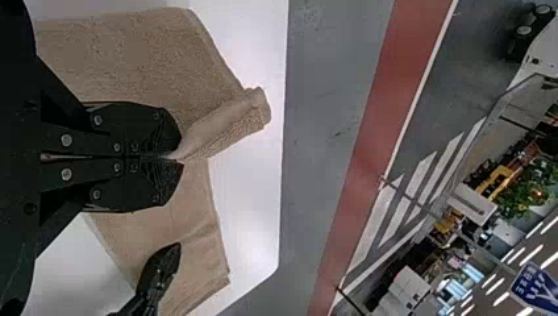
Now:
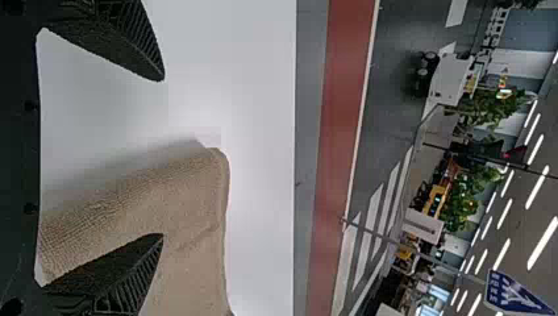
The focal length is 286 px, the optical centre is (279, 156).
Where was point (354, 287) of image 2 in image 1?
[381, 245]
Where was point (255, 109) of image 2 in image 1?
[237, 38]
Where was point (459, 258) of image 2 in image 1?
[507, 246]
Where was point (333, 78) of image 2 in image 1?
[401, 24]
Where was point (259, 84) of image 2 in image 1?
[242, 13]
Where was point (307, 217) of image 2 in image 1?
[342, 167]
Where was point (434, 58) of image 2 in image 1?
[548, 14]
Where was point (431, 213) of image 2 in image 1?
[485, 194]
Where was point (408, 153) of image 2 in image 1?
[478, 124]
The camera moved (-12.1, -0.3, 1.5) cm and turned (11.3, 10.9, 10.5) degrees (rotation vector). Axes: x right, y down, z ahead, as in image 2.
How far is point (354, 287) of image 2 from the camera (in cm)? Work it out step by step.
Same point in image 1: (381, 245)
Lens distortion: small
With the camera's turn undone = (381, 245) rotated by (-11.3, -10.9, -10.5) degrees = (348, 288)
Shift in x = 348 − 354 = -6 px, too small to triangulate
Depth by eye ≈ 560.3 cm
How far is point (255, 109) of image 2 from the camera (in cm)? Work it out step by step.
Same point in image 1: (237, 38)
Lens distortion: small
With the camera's turn undone = (237, 38) rotated by (-11.3, -10.9, -10.5) degrees = (167, 110)
Shift in x = 167 − 255 = -88 px
Pixels from centre = 167 − 279 = -112 px
Depth = (focal length × move right − pixels from centre × move ahead) ÷ shift = (286 × (-12.1) − (-112) × 1.5) ÷ (-88) = (-3460.6 − (-168)) ÷ (-88) = -3292.6 ÷ (-88) = 37.4 cm
